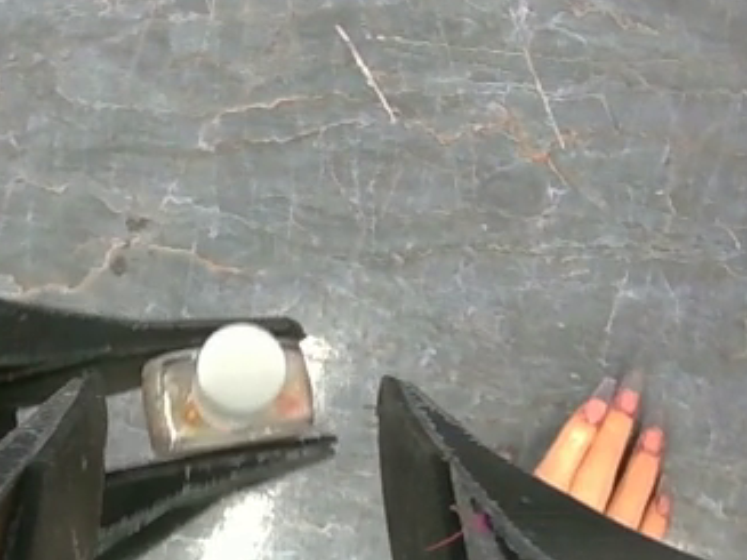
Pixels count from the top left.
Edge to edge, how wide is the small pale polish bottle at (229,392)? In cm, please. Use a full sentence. The real width of the small pale polish bottle at (229,392) is roughly 3.5 centimetres.
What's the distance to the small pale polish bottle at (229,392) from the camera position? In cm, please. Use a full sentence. From the lens, the small pale polish bottle at (229,392) is about 17.4 centimetres away.
